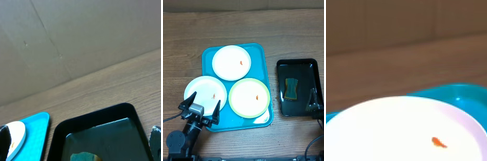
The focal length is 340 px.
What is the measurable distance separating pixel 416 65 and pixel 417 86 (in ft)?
0.245

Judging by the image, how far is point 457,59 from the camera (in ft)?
1.999

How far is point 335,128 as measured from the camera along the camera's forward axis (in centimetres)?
38.6

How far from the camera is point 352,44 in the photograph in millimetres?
632

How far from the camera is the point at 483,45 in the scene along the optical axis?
0.665 meters

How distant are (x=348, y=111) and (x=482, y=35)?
0.410 metres

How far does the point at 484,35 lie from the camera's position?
713 millimetres

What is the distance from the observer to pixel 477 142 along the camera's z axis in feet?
1.234

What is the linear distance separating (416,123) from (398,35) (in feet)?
0.916

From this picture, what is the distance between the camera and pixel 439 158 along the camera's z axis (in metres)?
0.363

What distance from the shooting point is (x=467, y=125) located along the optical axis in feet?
1.308

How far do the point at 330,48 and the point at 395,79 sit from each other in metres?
0.154

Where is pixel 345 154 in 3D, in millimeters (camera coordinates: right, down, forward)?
(-66, 80, 367)

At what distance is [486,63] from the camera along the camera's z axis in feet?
1.953

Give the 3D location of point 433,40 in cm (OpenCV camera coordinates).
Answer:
(5.4, -8.1, 68.8)

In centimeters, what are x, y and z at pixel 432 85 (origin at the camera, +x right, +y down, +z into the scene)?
(3.9, 0.7, 52.1)

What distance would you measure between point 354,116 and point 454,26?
1.185 ft
